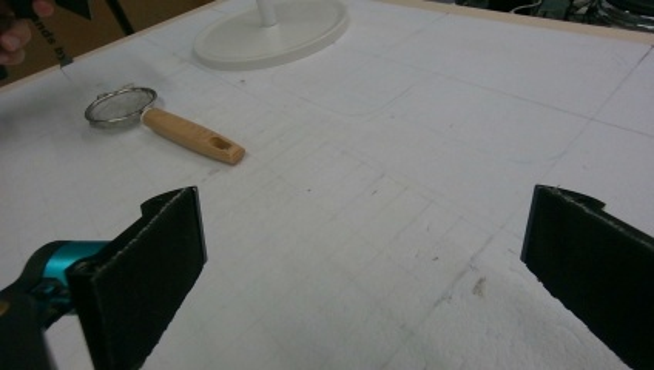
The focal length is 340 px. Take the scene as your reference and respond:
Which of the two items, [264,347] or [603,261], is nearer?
[603,261]

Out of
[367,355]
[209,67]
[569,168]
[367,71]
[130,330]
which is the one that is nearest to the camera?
[130,330]

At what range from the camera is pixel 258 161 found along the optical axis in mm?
262

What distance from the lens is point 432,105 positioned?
277 mm

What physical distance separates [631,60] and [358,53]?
0.24 metres

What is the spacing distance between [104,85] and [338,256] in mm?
413

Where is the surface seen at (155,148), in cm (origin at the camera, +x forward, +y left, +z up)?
(30.0, 15.4, 3.2)

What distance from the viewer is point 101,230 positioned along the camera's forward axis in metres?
0.24

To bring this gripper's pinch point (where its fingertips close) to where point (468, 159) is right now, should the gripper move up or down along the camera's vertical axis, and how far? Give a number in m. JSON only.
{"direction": "up", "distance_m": 0.023}

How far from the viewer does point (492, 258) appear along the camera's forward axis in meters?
0.17

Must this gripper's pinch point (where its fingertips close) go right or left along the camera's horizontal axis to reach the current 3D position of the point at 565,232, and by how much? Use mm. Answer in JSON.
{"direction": "right", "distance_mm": 46}

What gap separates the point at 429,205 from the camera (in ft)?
0.67

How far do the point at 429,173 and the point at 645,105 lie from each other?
16.3 cm

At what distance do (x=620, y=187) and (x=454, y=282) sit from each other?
0.384 feet

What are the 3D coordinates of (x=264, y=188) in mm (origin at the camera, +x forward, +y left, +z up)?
(239, 44, -3)

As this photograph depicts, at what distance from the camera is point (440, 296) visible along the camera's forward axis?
163 millimetres

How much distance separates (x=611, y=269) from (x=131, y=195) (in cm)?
28.4

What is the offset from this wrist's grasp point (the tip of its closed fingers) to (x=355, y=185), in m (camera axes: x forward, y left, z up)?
(0.114, -0.011, 0.006)

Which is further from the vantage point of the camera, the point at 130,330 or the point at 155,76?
the point at 155,76

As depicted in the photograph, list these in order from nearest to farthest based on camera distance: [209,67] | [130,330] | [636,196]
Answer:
[130,330]
[636,196]
[209,67]

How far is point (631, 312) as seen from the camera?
0.06 m

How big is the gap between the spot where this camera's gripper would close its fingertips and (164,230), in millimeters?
59

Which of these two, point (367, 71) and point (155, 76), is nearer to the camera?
point (367, 71)

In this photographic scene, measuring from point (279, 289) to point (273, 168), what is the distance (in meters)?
0.10

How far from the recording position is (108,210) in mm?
250

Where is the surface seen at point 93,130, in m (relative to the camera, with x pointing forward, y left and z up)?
(0.346, 0.242, 0.057)

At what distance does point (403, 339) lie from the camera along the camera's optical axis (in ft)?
0.50
